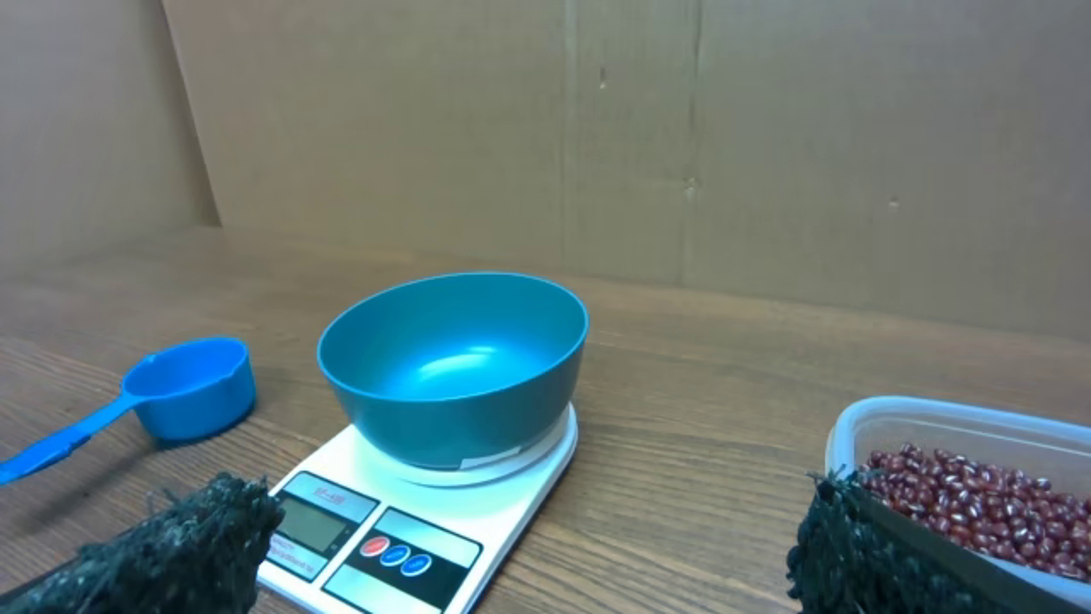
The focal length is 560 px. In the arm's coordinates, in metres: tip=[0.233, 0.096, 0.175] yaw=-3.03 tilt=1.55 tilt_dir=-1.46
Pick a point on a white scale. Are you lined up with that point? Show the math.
White scale: pixel (396, 536)
Spot straight below the gripper: below the image
Offset right in the image ≈ -0.087 m
Offset up in the image ≈ 0.147 m
Image right, in the arm's axes = (cos(yaw), sin(yaw)) = (cos(-3.03), sin(-3.03)) = (-0.994, -0.111)
Image up, in the arm's axes = (-sin(yaw), cos(yaw)) = (0.111, -0.994)
Move = offset right · image right + offset up · image up = -0.087 · (-0.994, -0.111) + 0.147 · (0.111, -0.994) = (0.103, -0.136) m
Goal = tip + move = (0.233, 0.096) + (0.103, -0.136) = (0.336, -0.040) m
Length of the move = √(0.103² + (-0.136)²) = 0.171 m
Lined up (within 0.02 m)? 0.171 ≥ 0.02, so no
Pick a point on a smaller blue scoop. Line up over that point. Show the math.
Smaller blue scoop: pixel (210, 398)
Spot straight below the gripper: below the image
Offset right in the image ≈ -0.253 m
Offset up in the image ≈ 0.266 m
Image right, in the arm's axes = (cos(yaw), sin(yaw)) = (cos(-3.03), sin(-3.03)) = (-0.994, -0.111)
Image up, in the arm's axes = (-sin(yaw), cos(yaw)) = (0.111, -0.994)
Move = offset right · image right + offset up · image up = -0.253 · (-0.994, -0.111) + 0.266 · (0.111, -0.994) = (0.281, -0.236) m
Goal = tip + move = (0.233, 0.096) + (0.281, -0.236) = (0.514, -0.140) m
Length of the move = √(0.281² + (-0.236)²) = 0.367 m
Already lined up (within 0.02 m)? 0.367 ≥ 0.02, so no
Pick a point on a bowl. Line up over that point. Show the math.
Bowl: pixel (449, 355)
Spot straight below the gripper: below the image
Offset right in the image ≈ -0.077 m
Offset up in the image ≈ 0.292 m
Image right, in the arm's axes = (cos(yaw), sin(yaw)) = (cos(-3.03), sin(-3.03)) = (-0.994, -0.111)
Image up, in the arm's axes = (-sin(yaw), cos(yaw)) = (0.111, -0.994)
Move = offset right · image right + offset up · image up = -0.077 · (-0.994, -0.111) + 0.292 · (0.111, -0.994) = (0.109, -0.282) m
Goal = tip + move = (0.233, 0.096) + (0.109, -0.282) = (0.342, -0.186) m
Length of the move = √(0.109² + (-0.282)²) = 0.302 m
Already lined up (within 0.02 m)? 0.302 ≥ 0.02, so no
